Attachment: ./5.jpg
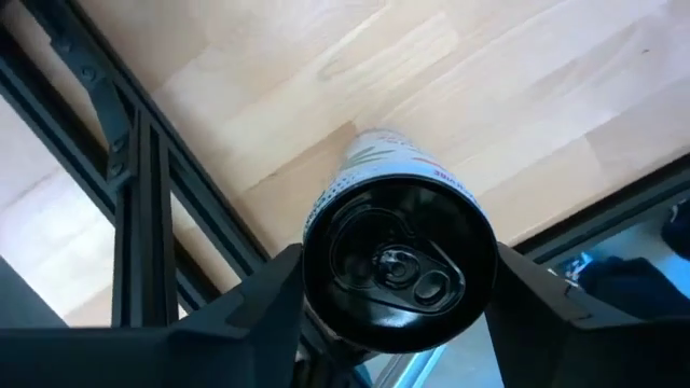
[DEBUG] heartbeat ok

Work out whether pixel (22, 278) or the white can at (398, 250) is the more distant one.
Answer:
Pixel (22, 278).
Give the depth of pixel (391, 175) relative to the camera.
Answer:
9.0 cm.
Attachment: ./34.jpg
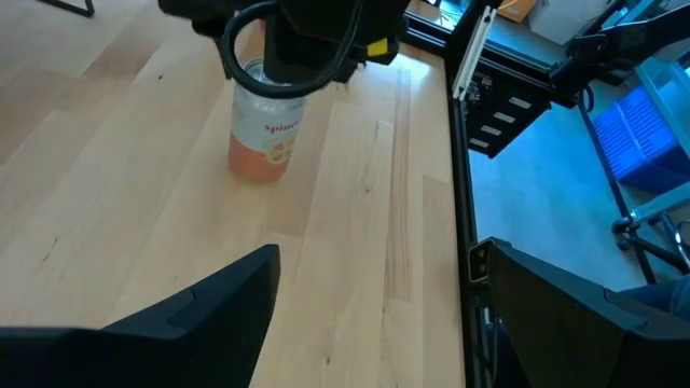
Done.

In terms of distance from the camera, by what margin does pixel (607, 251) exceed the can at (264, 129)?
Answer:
150.3 cm.
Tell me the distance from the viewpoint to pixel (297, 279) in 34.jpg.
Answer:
34.5 cm.
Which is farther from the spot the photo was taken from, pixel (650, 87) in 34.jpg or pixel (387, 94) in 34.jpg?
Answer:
Pixel (650, 87) in 34.jpg.
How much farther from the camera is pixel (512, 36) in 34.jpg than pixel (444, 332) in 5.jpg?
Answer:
285.5 cm.
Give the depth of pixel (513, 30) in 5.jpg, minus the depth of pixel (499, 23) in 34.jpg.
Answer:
-278.4 cm.
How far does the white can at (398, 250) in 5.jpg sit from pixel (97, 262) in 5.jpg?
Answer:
30.0 cm.
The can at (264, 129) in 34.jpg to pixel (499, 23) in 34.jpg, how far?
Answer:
335.1 cm.
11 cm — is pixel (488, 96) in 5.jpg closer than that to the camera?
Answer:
No.
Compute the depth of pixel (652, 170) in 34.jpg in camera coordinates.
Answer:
208.2 cm.
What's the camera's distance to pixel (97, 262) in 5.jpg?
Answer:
28.9 cm.
